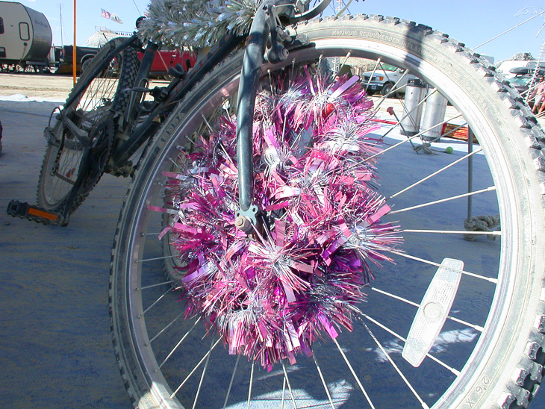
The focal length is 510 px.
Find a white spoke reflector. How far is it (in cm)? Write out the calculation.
Pixel: (433, 311)
Endpoints: (410, 363), (455, 260)
Span in pixels = √((455 - 410)² + (363 - 260)²) = 112 px
Real span ≈ 16.3 cm
Distance from the camera = focal length × real span / span in pixels = 510 × 16.3 / 112 = 74.2 cm
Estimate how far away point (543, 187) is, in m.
0.643
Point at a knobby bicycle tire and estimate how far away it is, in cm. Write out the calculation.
Pixel: (89, 120)
Endpoints: (49, 210), (122, 39)
Span in pixels = √((122 - 49)² + (210 - 39)²) = 186 px
Real span ≈ 57.0 cm
Distance from the camera = focal length × real span / span in pixels = 510 × 57.0 / 186 = 156.3 cm
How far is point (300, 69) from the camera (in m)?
0.895
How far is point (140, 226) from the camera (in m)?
0.963
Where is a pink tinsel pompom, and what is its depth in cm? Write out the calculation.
Pixel: (296, 219)
Endpoints: (244, 353), (325, 77)
Span in pixels = √((325 - 244)² + (353 - 77)²) = 288 px
Real span ≈ 46.7 cm
Distance from the camera = focal length × real span / span in pixels = 510 × 46.7 / 288 = 82.7 cm
